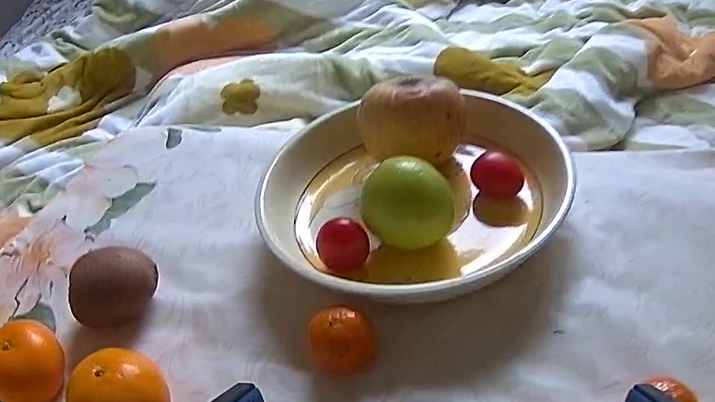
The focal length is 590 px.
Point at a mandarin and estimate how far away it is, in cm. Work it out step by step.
Location: (342, 339)
Endpoints: (340, 305), (343, 375)
Span in pixels = sqrt((343 - 340)^2 + (375 - 305)^2) = 70 px
Physical span ≈ 3.5 cm
Depth = focal length * physical span / span in pixels = 590 * 3.5 / 70 = 29.5 cm
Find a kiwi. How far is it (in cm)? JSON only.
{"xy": [111, 285], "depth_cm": 31.6}
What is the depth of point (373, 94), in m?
0.371
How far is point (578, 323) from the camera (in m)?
0.309
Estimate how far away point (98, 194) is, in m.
0.438
